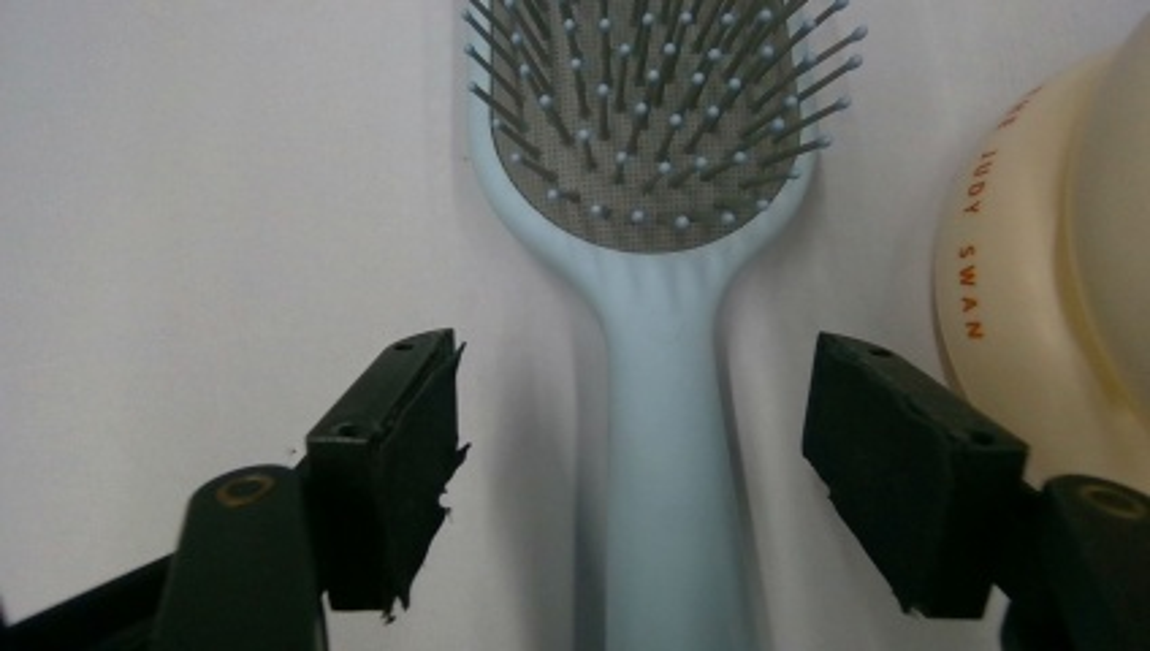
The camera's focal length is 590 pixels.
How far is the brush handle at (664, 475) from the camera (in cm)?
10.8
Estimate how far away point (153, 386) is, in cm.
12.5
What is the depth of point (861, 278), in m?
0.131
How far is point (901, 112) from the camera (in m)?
0.138
